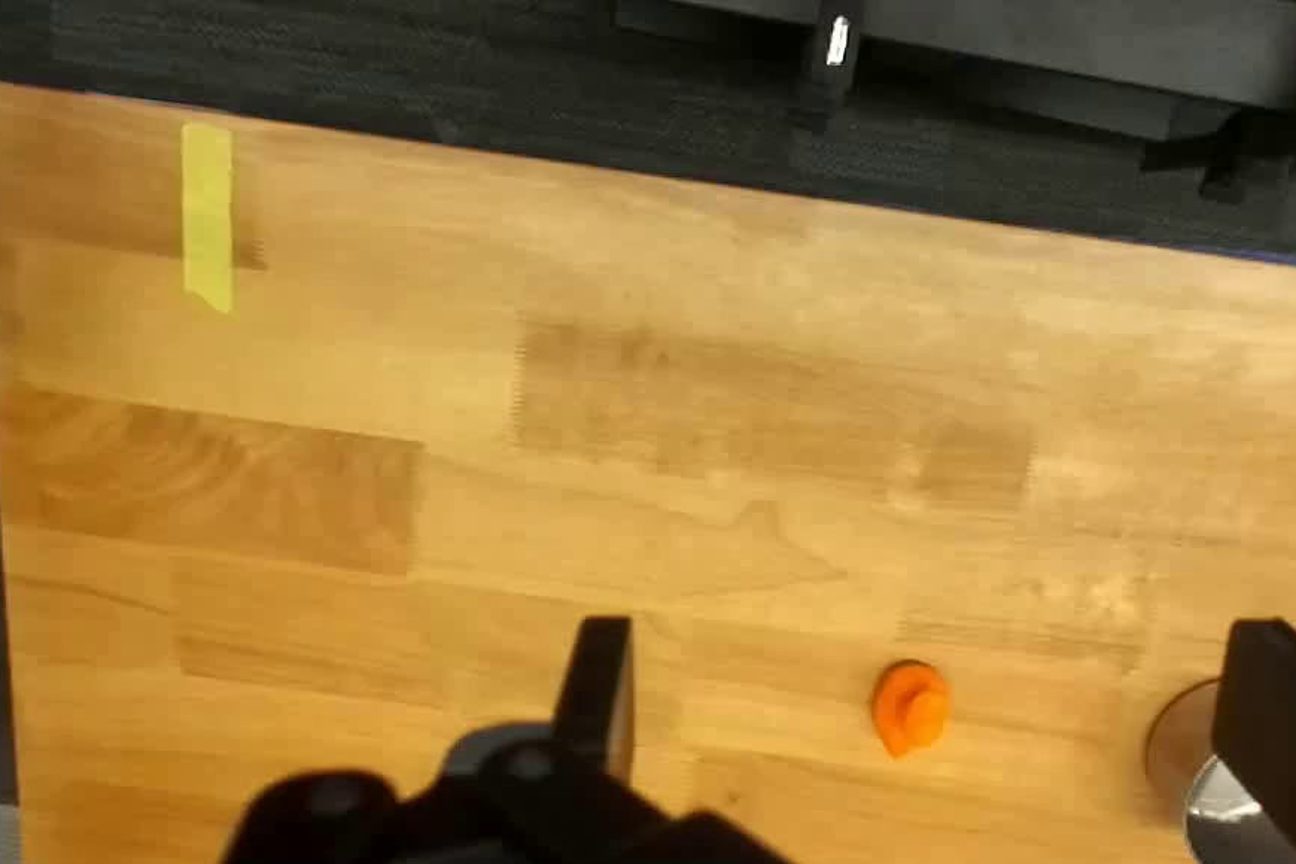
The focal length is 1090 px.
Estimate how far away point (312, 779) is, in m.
0.107
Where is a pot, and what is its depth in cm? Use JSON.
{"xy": [1238, 834], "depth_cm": 60.4}
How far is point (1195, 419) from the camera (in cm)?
55.6
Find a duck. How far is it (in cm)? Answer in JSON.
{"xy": [909, 708], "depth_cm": 58.8}
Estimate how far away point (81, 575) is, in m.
0.610
